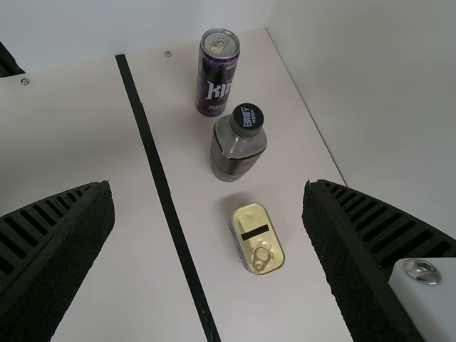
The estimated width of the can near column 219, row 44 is 53 millimeters.
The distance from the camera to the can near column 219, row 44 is 385 millimeters.
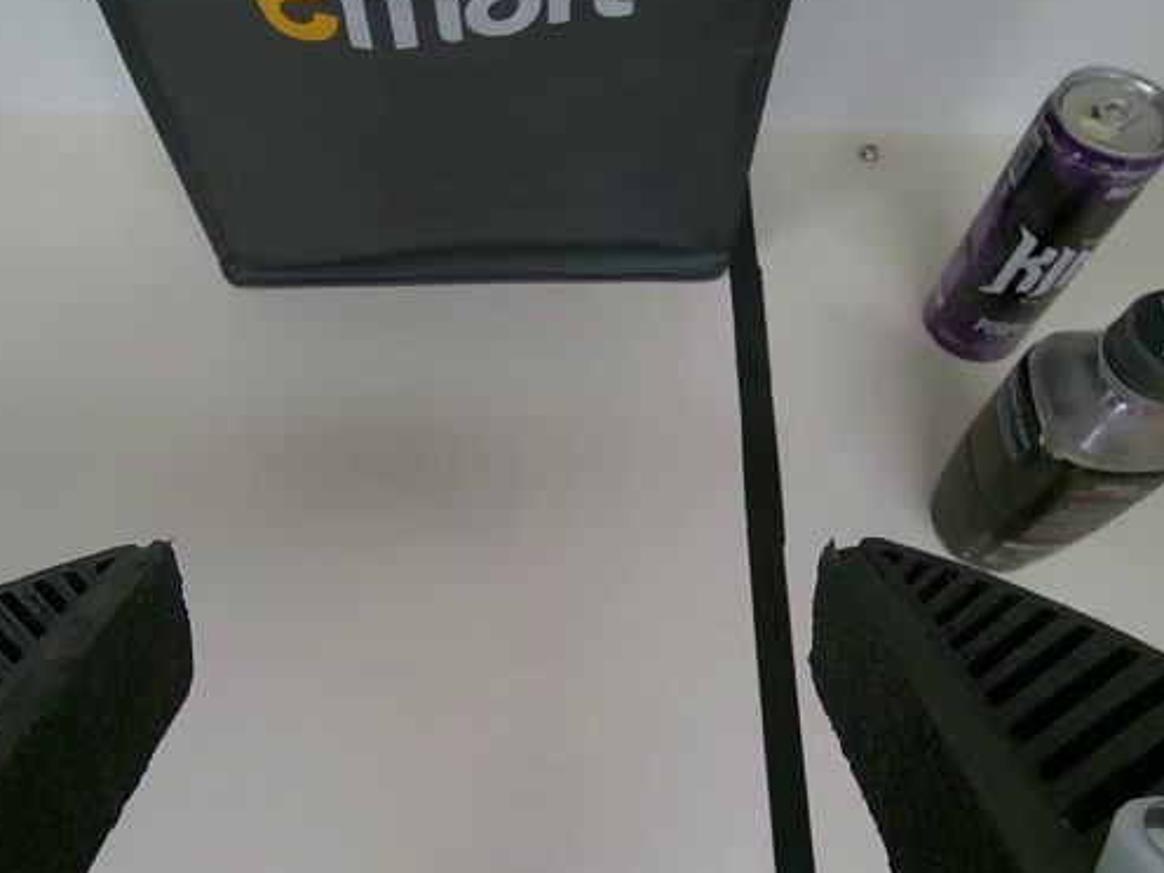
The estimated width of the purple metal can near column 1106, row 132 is 55 millimeters.
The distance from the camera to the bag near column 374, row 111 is 402 millimeters.
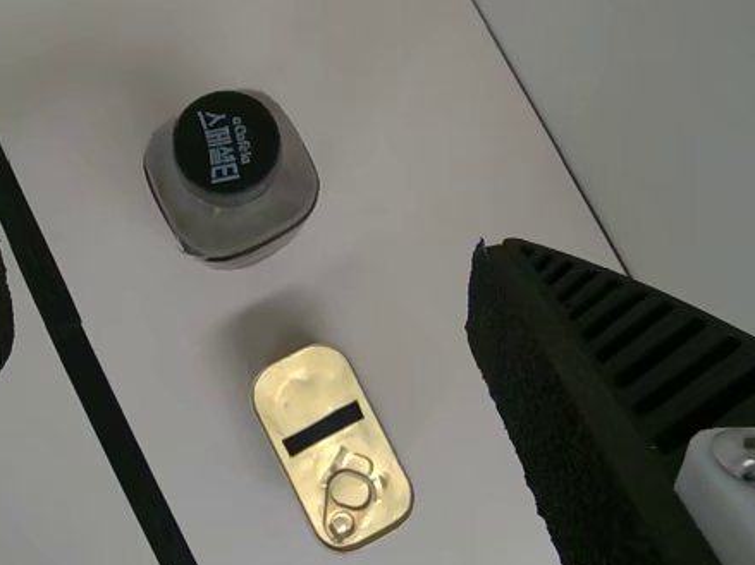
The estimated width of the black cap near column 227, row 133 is 37 millimeters.
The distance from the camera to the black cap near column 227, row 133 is 239 millimeters.
